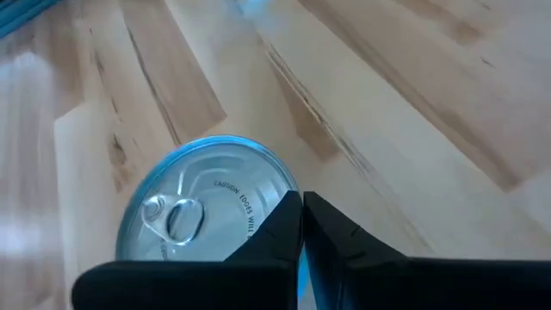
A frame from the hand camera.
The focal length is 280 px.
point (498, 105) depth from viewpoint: 13.2 cm
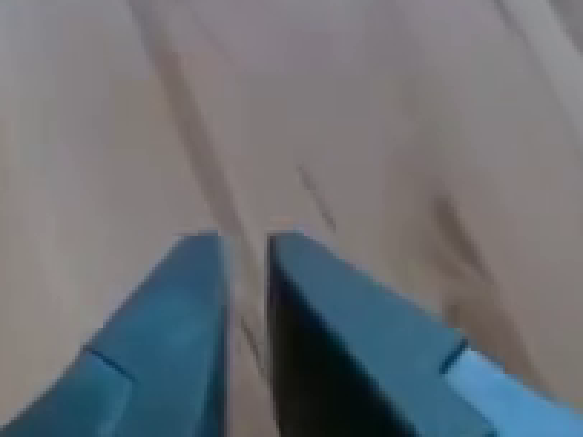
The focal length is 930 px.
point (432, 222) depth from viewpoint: 20.6 cm
